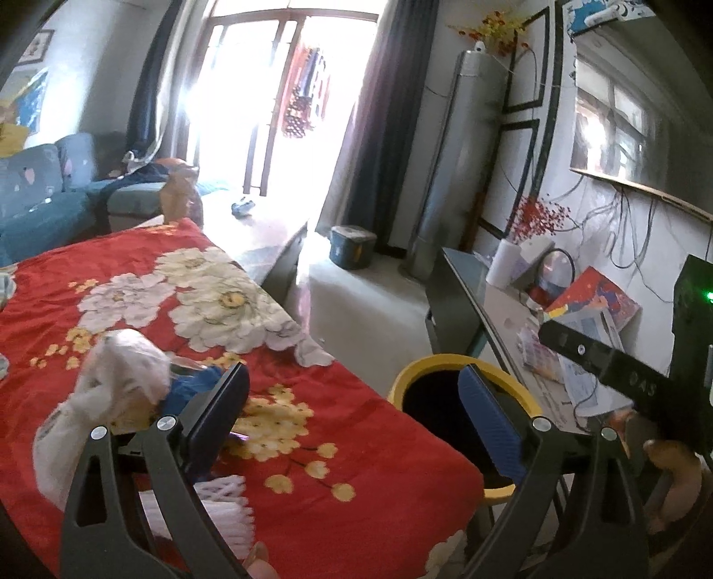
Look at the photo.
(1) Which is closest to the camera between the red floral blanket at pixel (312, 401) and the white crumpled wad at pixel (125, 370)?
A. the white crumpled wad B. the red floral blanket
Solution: A. the white crumpled wad
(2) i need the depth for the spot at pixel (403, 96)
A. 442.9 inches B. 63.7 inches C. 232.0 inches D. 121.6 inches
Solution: B. 63.7 inches
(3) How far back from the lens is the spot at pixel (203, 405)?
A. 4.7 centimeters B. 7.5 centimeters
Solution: B. 7.5 centimeters
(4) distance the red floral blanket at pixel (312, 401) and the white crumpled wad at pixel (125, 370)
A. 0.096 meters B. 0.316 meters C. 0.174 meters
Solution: C. 0.174 meters
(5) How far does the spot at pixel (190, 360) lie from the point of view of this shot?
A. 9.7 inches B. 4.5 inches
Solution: A. 9.7 inches
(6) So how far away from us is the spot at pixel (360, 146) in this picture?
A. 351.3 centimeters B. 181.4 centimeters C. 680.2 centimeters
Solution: B. 181.4 centimeters
